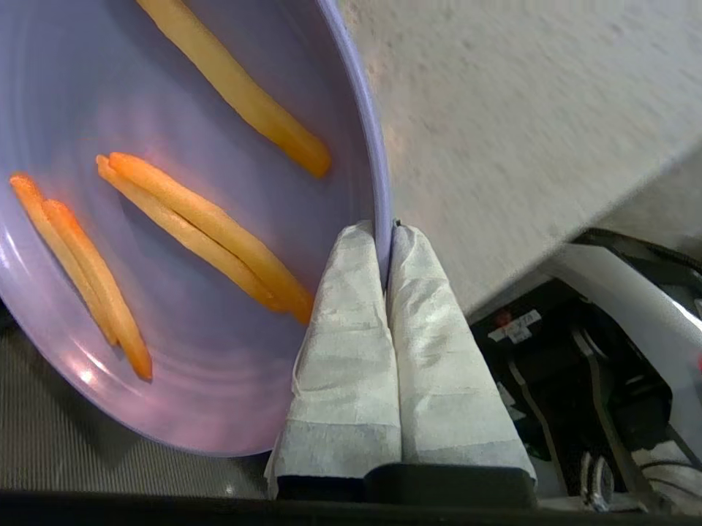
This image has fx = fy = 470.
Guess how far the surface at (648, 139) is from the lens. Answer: It's roughly 0.202 meters from the lens.
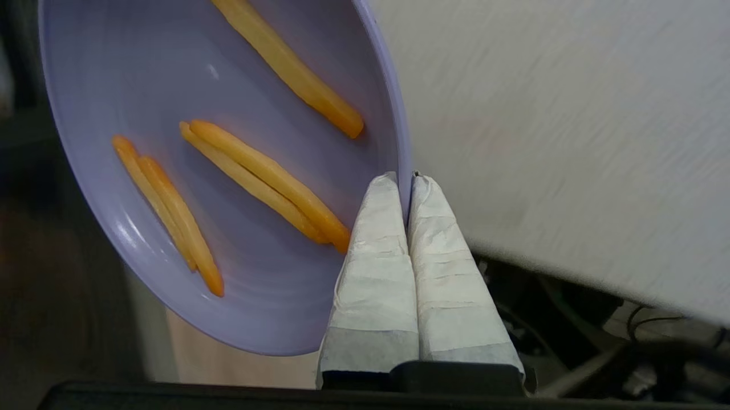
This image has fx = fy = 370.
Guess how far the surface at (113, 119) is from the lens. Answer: It's roughly 0.196 meters from the lens.
